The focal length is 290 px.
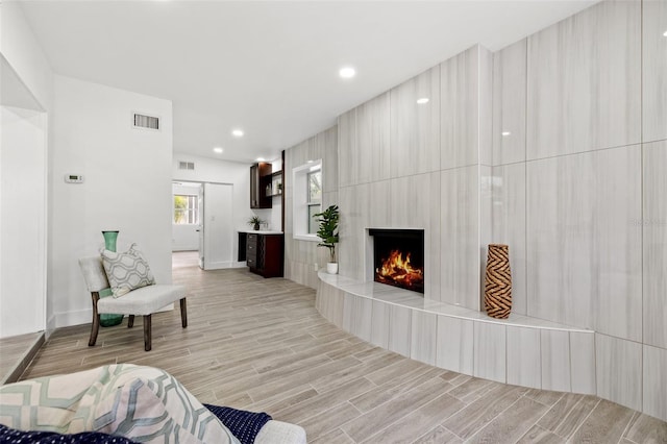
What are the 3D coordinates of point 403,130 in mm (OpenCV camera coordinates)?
(742, -962, 3090)

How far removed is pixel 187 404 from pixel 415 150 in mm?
2858

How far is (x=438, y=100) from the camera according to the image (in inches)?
109

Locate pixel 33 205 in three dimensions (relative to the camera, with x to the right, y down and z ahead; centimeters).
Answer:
(-268, -14, 262)

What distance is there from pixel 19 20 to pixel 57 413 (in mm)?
2956

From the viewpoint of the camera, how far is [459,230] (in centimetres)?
256

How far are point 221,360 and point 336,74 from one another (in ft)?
9.35

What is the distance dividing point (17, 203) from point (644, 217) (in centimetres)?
472

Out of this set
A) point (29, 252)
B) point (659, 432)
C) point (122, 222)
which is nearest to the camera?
point (659, 432)

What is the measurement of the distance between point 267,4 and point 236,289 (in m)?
4.06

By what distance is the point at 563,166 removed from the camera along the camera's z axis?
2.14 meters

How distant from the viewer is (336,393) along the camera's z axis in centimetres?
191

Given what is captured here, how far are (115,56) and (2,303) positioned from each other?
2.34 meters

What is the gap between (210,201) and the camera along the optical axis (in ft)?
22.9

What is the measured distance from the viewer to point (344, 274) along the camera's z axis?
12.9ft

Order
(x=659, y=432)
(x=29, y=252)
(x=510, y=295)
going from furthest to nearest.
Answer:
(x=29, y=252)
(x=510, y=295)
(x=659, y=432)

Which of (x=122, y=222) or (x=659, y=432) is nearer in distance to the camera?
(x=659, y=432)

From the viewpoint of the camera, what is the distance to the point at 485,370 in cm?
211

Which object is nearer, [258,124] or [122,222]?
[122,222]

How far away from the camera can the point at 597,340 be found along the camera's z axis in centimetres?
193

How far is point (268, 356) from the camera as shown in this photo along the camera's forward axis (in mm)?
2414

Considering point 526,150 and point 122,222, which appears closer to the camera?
point 526,150

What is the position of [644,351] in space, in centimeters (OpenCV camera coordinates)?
(187, 78, 176)
